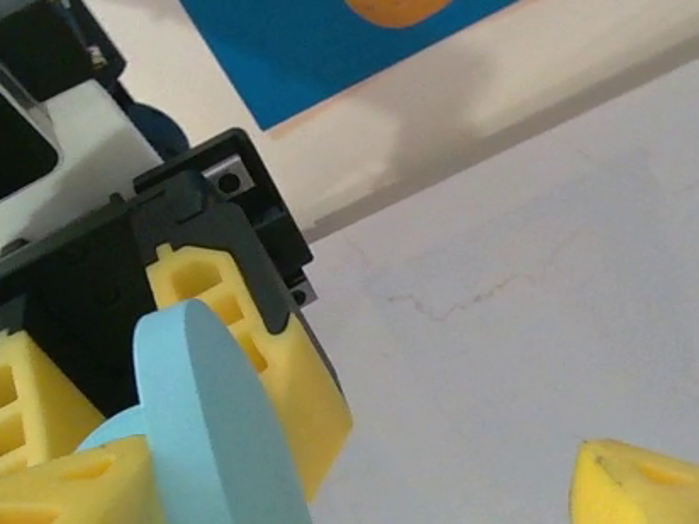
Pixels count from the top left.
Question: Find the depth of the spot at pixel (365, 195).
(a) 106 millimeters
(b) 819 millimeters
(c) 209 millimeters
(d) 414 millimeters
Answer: b

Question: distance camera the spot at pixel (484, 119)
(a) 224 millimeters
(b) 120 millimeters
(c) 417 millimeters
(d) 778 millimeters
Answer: d

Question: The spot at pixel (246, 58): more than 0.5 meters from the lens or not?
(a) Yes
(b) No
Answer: a

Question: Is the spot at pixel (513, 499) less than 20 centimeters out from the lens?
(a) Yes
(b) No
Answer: b

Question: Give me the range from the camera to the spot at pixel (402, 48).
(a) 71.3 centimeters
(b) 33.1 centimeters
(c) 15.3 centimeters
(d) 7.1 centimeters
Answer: a

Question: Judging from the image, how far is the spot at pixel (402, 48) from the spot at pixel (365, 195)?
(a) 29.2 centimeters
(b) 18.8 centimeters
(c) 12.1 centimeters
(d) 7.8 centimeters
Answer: b

